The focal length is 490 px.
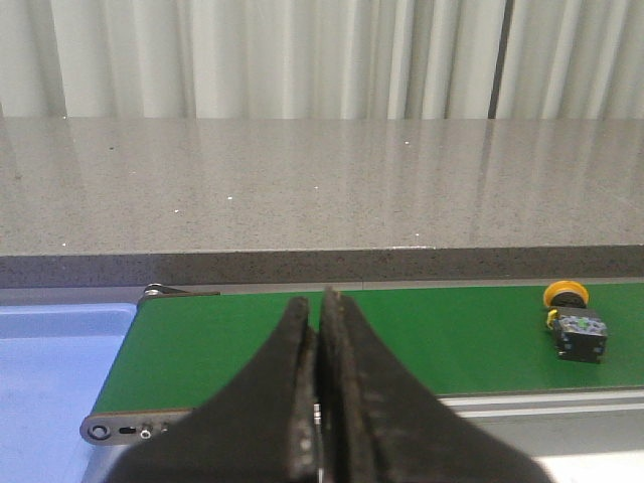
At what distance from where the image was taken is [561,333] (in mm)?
420

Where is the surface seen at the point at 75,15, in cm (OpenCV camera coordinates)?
(-50.6, -41.7, 102.0)

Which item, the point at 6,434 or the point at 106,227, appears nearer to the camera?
the point at 6,434

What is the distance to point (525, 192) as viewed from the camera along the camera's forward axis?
0.719 metres

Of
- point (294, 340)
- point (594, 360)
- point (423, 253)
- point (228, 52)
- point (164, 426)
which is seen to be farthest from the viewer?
point (228, 52)

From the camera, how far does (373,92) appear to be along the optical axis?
3.826 feet

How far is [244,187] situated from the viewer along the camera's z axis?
0.717 meters

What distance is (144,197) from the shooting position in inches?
26.49

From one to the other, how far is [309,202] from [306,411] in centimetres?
59.5

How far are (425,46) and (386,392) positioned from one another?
1.160 metres

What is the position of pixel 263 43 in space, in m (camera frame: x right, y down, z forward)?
(-0.132, -0.389, 1.098)

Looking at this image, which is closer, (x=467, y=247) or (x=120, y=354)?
(x=120, y=354)

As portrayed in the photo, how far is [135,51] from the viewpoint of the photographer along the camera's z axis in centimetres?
107.0

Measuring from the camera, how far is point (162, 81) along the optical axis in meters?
1.097

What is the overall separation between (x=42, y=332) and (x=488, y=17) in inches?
40.83

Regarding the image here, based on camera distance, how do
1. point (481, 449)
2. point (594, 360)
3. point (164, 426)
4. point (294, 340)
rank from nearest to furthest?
point (481, 449) → point (294, 340) → point (164, 426) → point (594, 360)

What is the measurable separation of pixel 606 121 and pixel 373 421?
1.332 meters

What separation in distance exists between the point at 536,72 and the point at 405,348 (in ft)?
3.160

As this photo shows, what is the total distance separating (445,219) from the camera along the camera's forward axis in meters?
0.623

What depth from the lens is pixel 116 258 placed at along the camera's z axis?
52.9cm

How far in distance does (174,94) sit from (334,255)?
2.423 feet

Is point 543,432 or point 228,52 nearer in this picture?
point 543,432

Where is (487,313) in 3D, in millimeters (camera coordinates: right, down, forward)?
(158, 91, 476)
